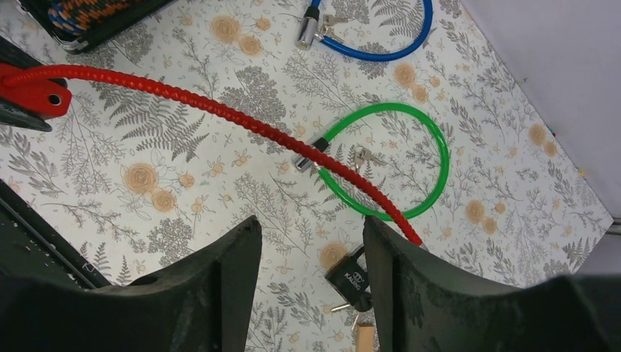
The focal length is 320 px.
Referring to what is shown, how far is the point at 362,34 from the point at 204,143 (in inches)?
11.82

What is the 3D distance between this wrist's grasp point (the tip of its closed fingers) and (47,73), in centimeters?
16.0

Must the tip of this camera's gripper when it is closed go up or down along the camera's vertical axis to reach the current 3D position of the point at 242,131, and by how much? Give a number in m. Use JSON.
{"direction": "up", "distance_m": 0.086}

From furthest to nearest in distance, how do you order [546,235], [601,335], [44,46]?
[546,235] > [44,46] > [601,335]

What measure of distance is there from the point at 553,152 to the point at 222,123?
0.61 meters

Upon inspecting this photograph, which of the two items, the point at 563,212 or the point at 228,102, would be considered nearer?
the point at 228,102

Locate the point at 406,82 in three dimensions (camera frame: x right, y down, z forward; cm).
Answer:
(15.4, -16.0, 52.1)

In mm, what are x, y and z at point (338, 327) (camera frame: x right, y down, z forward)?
(38, 222, 475)

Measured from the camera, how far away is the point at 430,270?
7.9 centimetres

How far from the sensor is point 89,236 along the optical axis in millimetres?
395

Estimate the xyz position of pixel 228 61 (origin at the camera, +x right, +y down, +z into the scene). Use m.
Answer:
(-0.121, -0.167, 0.448)

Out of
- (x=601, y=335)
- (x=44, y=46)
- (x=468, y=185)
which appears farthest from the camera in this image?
(x=468, y=185)

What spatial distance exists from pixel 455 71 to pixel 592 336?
59.7 cm

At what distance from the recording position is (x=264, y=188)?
454 mm

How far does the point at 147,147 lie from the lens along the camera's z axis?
0.42 m

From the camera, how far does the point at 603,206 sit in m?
0.63

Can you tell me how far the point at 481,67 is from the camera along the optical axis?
562mm

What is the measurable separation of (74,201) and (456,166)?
0.57 m

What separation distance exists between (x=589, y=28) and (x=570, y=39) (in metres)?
0.03

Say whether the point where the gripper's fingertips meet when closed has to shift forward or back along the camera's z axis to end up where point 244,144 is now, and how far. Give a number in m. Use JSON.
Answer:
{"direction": "forward", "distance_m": 0.300}

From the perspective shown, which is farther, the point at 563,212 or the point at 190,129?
the point at 563,212

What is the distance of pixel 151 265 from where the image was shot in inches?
16.24

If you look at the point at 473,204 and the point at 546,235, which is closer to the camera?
the point at 473,204

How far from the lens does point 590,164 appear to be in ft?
1.97

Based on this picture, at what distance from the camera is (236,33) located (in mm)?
452

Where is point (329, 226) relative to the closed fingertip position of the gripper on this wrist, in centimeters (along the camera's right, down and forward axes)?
(2.4, 5.2, 32.8)

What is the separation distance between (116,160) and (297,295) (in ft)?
1.01
